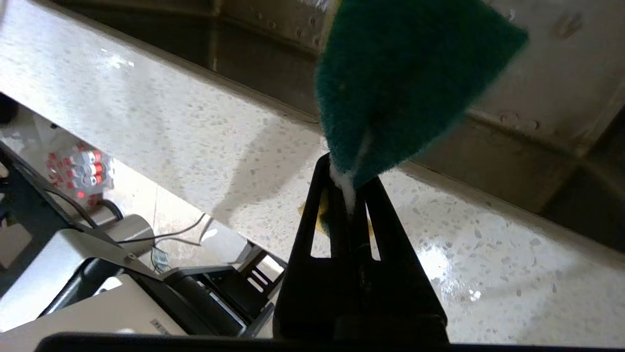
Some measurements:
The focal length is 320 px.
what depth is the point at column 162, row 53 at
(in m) Roughly 0.229 m.
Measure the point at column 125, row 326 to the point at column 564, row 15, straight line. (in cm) ~51.8 cm
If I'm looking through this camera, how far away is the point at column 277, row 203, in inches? About 8.3 in from the camera.
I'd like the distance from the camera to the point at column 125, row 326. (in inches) Close to 12.7 in.
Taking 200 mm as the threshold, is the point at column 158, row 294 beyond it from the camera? Yes
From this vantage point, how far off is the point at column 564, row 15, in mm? Looks like 281 mm.
